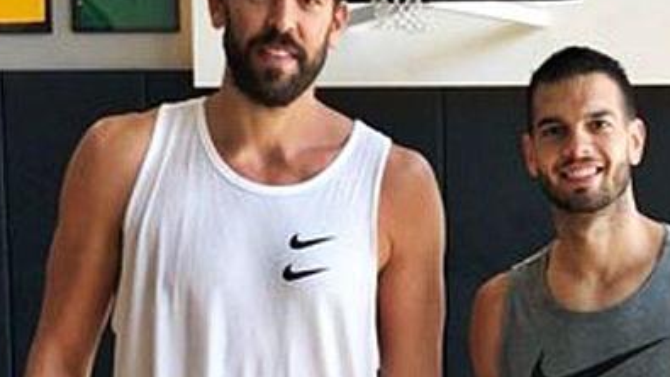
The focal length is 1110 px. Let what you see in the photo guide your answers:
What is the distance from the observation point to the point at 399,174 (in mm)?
1609

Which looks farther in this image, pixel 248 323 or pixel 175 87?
pixel 175 87

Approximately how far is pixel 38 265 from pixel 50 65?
1191 millimetres

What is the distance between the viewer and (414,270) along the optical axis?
1625 millimetres

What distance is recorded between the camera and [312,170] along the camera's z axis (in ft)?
5.23

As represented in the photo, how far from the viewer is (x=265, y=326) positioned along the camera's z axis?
1526mm

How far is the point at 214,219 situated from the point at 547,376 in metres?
0.52

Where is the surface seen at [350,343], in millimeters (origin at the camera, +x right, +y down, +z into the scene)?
(22, 217, 1541)

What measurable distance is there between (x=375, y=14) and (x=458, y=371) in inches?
81.2

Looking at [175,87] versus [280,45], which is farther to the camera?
[175,87]

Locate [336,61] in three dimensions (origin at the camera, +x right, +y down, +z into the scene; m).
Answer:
(0.02, -0.67, 5.99)

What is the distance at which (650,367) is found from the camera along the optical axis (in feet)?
4.93

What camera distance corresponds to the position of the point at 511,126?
626 cm

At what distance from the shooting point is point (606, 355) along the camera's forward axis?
5.00 feet

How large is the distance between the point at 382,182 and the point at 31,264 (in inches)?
216

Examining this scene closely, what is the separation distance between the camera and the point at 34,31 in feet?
22.5

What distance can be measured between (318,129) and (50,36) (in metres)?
5.54

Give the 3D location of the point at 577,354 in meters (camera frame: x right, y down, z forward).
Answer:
(0.34, 0.23, 1.54)

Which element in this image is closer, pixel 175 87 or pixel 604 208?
pixel 604 208

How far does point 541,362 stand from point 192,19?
5132 millimetres

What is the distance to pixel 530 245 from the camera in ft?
20.6
